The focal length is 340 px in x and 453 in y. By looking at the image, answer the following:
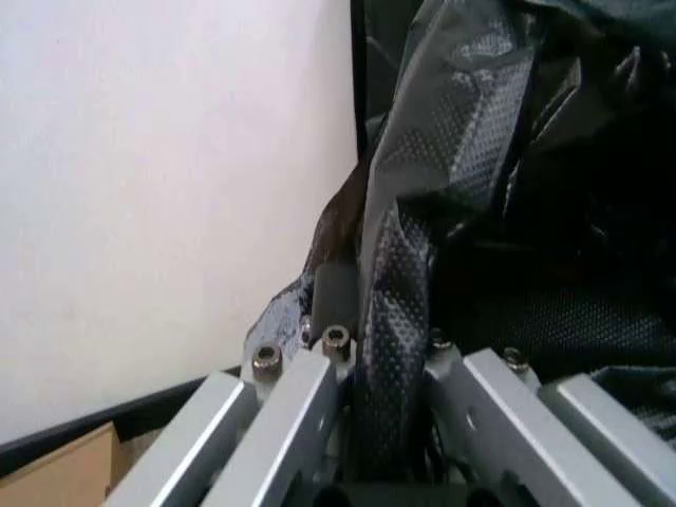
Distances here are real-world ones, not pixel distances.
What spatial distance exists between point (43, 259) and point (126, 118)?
0.160m

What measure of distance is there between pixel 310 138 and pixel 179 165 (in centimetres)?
15.2

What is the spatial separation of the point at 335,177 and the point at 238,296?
0.595ft

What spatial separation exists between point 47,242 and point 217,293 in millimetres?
190

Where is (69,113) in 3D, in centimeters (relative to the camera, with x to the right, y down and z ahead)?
(-26.6, -10.7, 33.6)

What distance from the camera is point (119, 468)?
1.430 feet

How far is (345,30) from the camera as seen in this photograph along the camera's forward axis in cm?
37.9

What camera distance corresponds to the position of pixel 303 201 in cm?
44.5

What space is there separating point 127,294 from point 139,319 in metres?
0.033

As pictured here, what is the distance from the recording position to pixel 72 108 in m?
0.335

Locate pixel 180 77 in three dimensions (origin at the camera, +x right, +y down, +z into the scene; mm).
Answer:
(-162, -139, 352)

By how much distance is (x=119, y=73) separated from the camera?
13.20 inches

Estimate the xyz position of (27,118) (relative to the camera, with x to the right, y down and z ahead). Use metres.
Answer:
(-0.301, -0.101, 0.329)

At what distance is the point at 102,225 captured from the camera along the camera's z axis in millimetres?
386

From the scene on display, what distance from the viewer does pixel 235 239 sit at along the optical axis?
0.439 metres

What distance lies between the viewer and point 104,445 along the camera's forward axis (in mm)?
433

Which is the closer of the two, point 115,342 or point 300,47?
point 300,47

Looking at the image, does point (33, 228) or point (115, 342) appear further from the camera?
point (115, 342)

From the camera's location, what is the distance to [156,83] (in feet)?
1.140

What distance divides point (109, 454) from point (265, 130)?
14.20 inches

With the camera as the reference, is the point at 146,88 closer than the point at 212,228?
Yes
